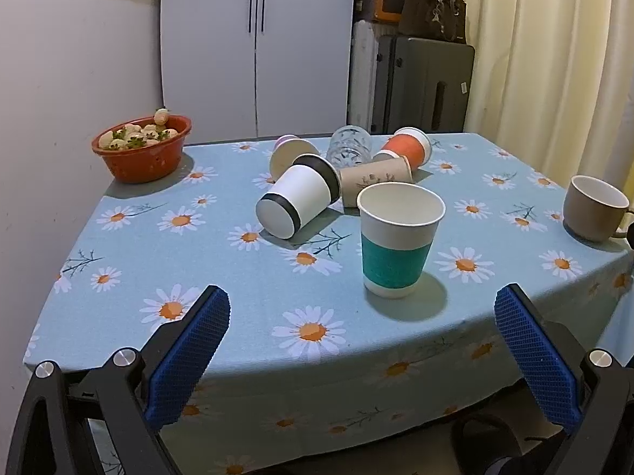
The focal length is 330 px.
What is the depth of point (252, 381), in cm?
22.1
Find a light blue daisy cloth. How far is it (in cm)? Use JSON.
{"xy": [319, 364], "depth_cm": 23.7}
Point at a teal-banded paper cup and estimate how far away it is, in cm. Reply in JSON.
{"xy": [394, 262], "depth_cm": 27.6}
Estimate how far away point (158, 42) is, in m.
1.360
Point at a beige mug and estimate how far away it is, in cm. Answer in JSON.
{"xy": [594, 206], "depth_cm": 36.9}
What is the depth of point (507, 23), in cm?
116.5
